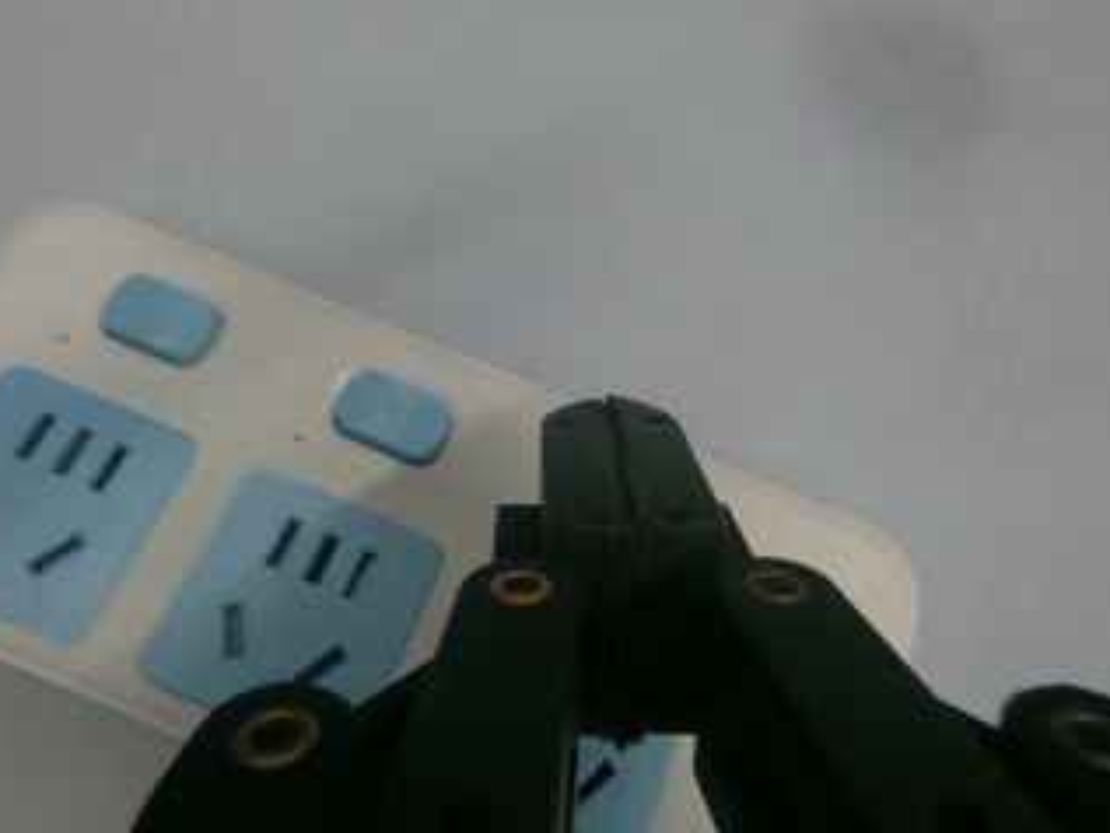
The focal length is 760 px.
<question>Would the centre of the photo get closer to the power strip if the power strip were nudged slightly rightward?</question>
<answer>yes</answer>
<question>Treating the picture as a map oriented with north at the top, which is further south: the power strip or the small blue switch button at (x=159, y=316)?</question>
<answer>the power strip</answer>
